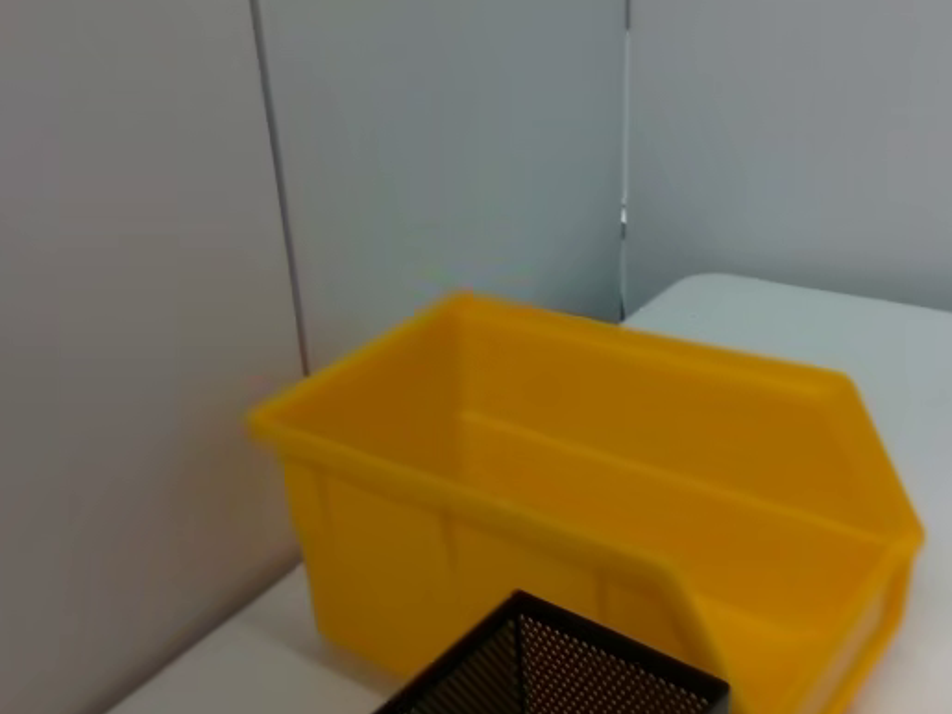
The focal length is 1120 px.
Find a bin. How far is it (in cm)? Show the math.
Pixel: (703, 498)
Edge pixels: (295, 386), (887, 638)
Size in the image = sqrt((887 - 295)^2 + (638 - 386)^2) = 643 px
True size ≈ 24.7 cm
Distance = focal length * true size / size in the image = 1120 * 24.7 / 643 = 43.0 cm
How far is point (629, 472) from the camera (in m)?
0.495
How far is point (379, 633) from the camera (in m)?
0.463
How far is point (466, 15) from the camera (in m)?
0.614
